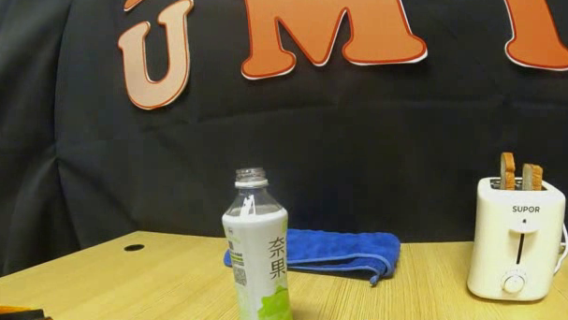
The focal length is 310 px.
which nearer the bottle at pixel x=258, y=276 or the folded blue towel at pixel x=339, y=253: bottle
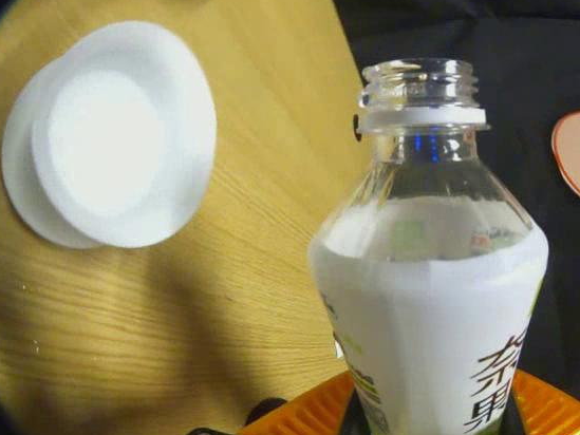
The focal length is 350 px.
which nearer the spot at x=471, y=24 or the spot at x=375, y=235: spot at x=375, y=235
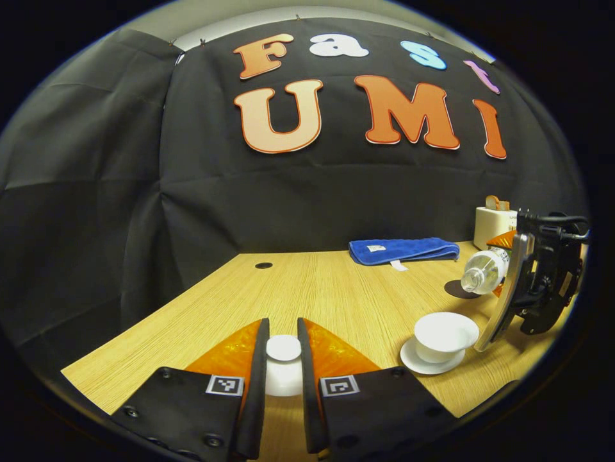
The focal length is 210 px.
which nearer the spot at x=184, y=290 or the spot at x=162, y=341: spot at x=162, y=341
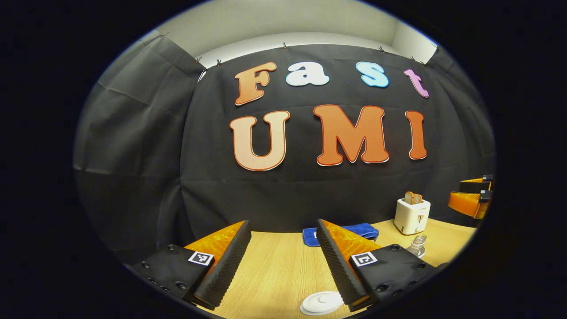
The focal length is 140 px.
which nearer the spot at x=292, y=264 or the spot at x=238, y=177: spot at x=292, y=264
